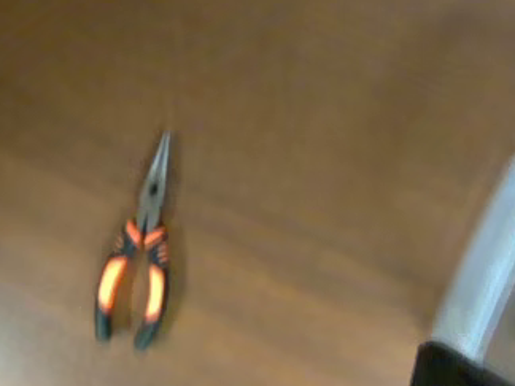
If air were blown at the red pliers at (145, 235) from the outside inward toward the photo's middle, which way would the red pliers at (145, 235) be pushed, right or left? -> right
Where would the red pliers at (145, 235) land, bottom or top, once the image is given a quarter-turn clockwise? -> top
